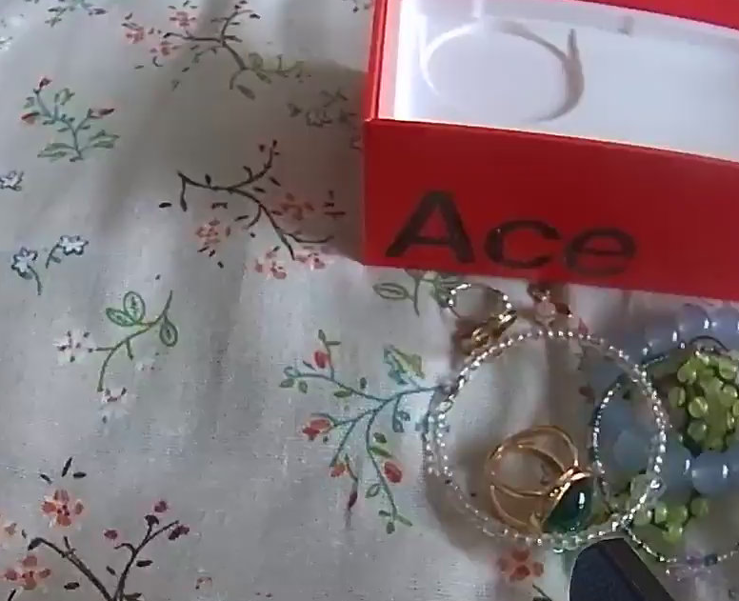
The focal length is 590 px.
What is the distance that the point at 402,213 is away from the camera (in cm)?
19.2

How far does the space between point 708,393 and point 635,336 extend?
2.9cm

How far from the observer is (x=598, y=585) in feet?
0.33

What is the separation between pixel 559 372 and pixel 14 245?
0.17 m

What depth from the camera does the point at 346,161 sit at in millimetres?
235

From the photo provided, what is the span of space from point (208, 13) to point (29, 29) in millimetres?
81

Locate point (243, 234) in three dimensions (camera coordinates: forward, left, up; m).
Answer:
(0.208, 0.038, 0.020)

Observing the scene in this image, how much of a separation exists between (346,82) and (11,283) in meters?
0.14

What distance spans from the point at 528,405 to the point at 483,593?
55 mm

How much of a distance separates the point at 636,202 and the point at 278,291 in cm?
10.4

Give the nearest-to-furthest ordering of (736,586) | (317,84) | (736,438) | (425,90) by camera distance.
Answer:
(736,586) → (736,438) → (425,90) → (317,84)

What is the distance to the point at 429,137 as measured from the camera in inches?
6.60

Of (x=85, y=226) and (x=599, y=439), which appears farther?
(x=85, y=226)

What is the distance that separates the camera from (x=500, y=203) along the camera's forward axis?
185mm

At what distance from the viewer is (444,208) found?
0.19m

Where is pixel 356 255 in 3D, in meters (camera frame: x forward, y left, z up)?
(0.212, 0.004, 0.014)

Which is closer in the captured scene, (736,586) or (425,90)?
(736,586)

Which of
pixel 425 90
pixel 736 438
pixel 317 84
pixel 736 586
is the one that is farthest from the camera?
pixel 317 84

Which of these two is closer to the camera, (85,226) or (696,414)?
(696,414)

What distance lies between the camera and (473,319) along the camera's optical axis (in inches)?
7.99

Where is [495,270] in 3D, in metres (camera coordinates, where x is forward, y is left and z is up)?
(0.210, -0.038, 0.009)

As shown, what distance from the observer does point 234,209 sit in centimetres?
21.3

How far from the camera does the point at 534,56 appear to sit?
0.22 meters
